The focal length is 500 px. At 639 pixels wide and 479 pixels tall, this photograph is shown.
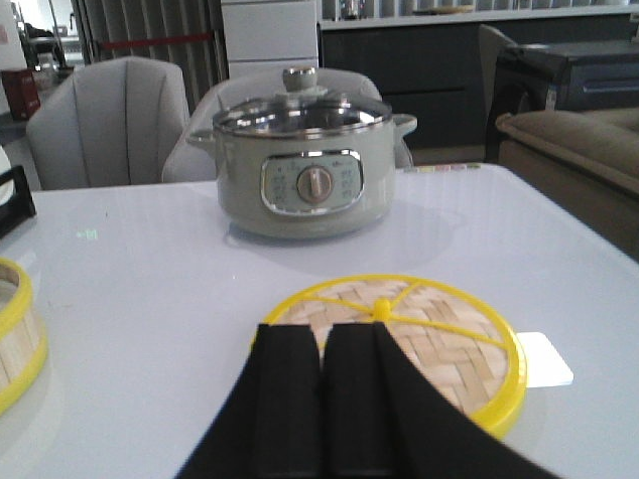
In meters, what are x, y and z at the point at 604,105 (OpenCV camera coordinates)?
(0.979, -0.463, 1.718)

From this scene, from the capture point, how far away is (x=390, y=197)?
645 mm

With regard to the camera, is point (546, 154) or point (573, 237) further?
point (546, 154)

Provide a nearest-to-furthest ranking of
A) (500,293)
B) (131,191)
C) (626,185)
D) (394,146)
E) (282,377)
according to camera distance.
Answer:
(282,377)
(500,293)
(394,146)
(131,191)
(626,185)

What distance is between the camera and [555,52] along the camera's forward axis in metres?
1.773

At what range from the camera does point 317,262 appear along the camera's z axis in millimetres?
581

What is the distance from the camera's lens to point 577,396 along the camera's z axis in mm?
369

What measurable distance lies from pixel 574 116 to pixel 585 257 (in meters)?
1.065

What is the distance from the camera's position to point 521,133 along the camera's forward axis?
1.571 meters

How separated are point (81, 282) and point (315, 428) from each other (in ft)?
1.799

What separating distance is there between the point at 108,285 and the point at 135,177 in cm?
99.9

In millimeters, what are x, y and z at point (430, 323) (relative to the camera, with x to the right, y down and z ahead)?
(88, 66, 395)

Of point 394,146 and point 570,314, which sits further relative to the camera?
point 394,146

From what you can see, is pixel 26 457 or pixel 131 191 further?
pixel 131 191

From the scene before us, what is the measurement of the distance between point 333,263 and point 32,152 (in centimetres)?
118.9

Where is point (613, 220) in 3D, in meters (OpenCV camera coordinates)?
(0.681, -0.044, 1.164)

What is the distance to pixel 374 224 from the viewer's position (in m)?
0.672

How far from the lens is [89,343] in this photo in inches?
17.87

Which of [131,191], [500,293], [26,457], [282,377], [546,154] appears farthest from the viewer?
[546,154]

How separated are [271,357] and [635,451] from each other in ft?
1.071

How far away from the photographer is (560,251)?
583 mm

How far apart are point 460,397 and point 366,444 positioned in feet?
0.925

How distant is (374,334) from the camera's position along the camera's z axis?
0.111 metres
